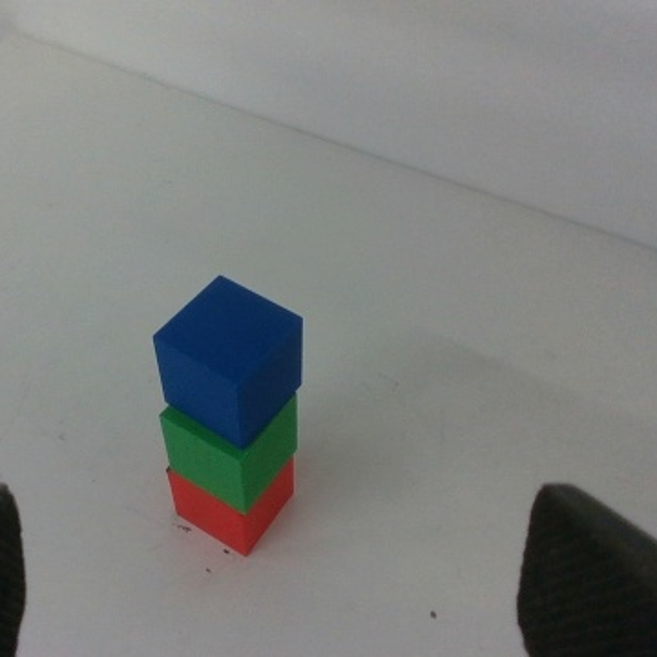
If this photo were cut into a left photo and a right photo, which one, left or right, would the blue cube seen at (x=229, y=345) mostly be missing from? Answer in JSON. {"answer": "right"}
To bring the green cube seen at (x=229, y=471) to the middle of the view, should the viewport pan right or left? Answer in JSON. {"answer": "left"}
